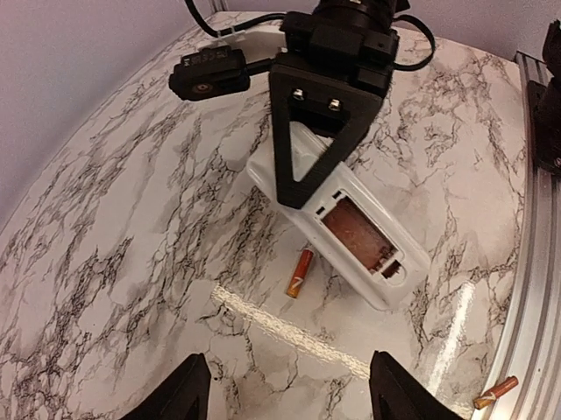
How far must the arm move sideways so the gripper is aligned with the orange-red cylindrical battery at (299, 276)? Report lengths in metres.
=> 0.010 m right
How deep is the orange-red cylindrical battery at (299, 276) relative to the fingertips, in the gripper's pointing direction?
[A] 0.144 m
[B] 0.081 m
=> A
